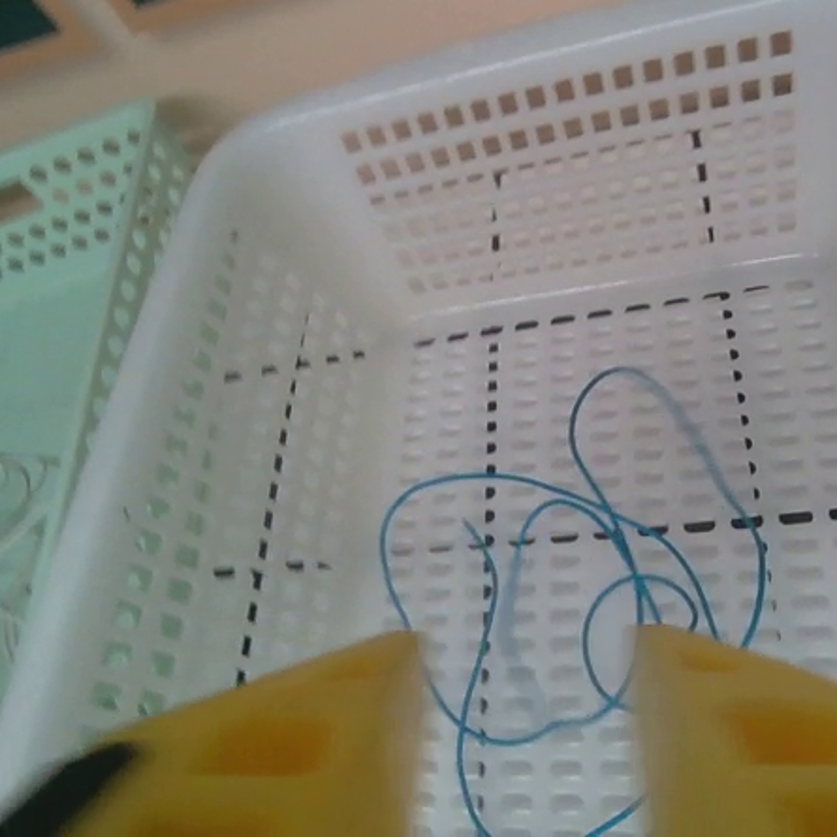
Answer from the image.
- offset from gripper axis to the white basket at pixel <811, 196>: 11 centimetres to the right, 2 centimetres up
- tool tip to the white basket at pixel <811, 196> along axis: 21 centimetres
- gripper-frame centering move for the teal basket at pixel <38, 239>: 27 centimetres to the left, 4 centimetres down
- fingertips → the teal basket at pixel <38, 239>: 44 centimetres
